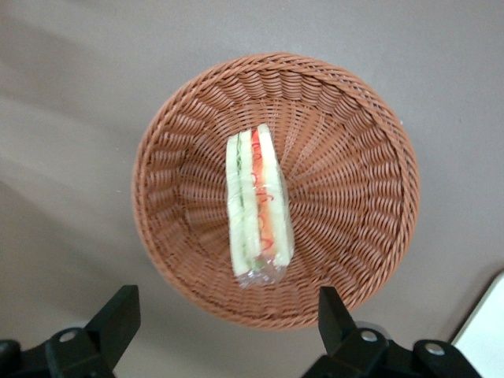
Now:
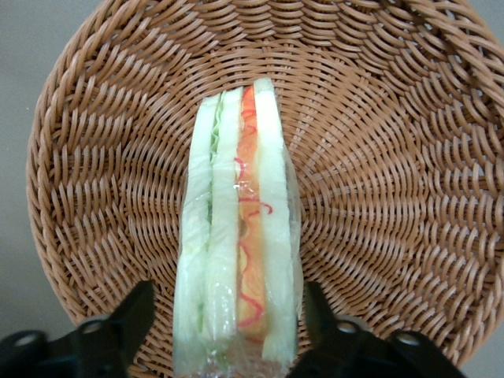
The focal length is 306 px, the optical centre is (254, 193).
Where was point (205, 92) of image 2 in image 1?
[228, 132]
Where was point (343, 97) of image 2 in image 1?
[310, 129]
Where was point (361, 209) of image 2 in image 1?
[327, 194]
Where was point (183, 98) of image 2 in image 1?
[215, 136]
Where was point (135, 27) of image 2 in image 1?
[189, 104]
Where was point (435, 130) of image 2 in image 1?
[365, 144]
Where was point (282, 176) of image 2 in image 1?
[277, 181]
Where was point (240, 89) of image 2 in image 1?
[249, 131]
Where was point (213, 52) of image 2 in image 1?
[231, 108]
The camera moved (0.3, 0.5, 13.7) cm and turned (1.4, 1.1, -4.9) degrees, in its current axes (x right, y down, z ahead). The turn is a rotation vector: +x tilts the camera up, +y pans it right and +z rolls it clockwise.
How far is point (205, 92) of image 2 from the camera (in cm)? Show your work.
Match in image 1: (228, 132)
Lens distortion: small
Corrected for the turn = (228, 132) rotated by (-1.4, -1.1, 4.9) degrees = (227, 137)
Parallax in y = 137 - 92 = 45 px
Pixels from centre = 137 - 193 = -56 px
Depth = (focal length × move down - pixels from centre × move ahead) / parallax = (306 × 0.5 - (-56) × 13.7) / 45 = (153 - (-767.2)) / 45 = 920.2 / 45 = 20.4 cm
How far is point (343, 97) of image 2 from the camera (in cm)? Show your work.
Match in image 1: (310, 129)
Lens distortion: small
Corrected for the turn = (310, 129) rotated by (-1.4, -1.1, 4.9) degrees = (309, 142)
Parallax in y = 142 - 97 = 45 px
Pixels from centre = 142 - 193 = -51 px
Depth = (focal length × move down - pixels from centre × move ahead) / parallax = (306 × 0.5 - (-51) × 13.7) / 45 = (153 - (-698.7)) / 45 = 851.7 / 45 = 18.9 cm
